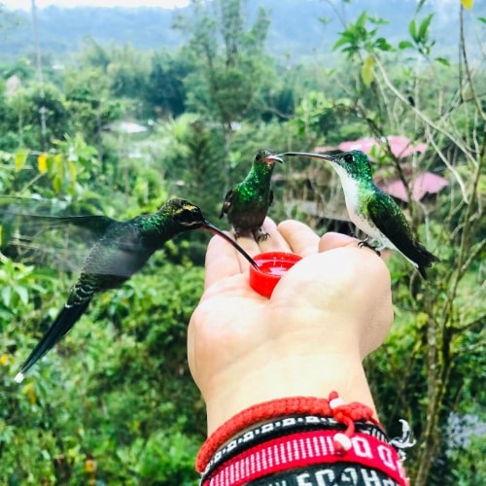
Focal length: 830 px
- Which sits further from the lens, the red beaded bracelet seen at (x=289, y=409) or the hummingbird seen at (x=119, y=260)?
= hummingbird
